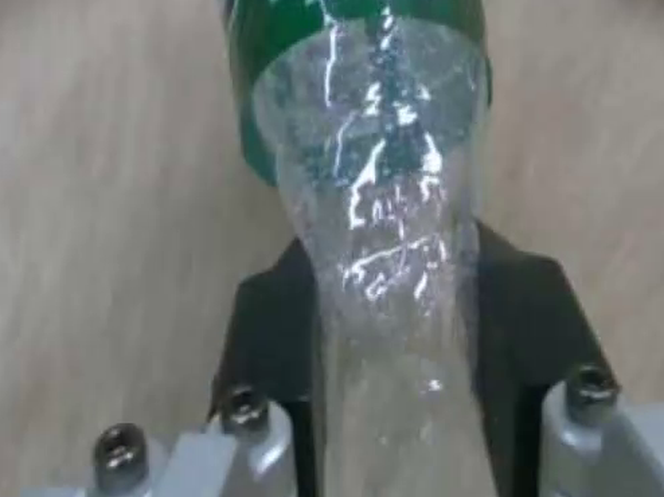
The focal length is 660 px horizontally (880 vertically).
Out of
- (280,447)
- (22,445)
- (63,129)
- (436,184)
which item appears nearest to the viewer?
(280,447)

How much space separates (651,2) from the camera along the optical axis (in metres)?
0.264

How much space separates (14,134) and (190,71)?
0.060 meters

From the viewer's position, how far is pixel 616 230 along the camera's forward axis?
0.722 feet

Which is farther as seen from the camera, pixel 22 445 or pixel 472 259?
pixel 22 445

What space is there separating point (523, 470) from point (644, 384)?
121 millimetres

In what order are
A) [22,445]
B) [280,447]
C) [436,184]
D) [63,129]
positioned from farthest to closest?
[63,129] > [22,445] > [436,184] > [280,447]

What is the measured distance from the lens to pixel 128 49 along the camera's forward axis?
23.7 cm

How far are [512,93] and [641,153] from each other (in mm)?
48

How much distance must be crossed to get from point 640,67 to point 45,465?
0.749 feet

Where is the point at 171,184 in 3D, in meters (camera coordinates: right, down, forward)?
(-0.052, -0.016, 0.215)

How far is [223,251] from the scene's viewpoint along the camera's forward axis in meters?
0.206

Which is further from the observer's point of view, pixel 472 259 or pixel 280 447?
pixel 472 259

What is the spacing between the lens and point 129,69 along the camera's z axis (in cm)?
23.3

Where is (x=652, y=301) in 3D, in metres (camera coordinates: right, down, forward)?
(0.102, 0.013, 0.211)

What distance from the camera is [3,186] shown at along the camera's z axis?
0.692ft

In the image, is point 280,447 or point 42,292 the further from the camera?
point 42,292

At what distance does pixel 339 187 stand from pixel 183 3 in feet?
0.519

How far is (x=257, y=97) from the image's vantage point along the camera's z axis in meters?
0.120

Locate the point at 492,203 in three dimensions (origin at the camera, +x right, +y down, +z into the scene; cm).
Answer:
(5.4, -1.2, 22.1)

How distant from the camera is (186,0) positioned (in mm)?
248

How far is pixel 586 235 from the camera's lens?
0.218m
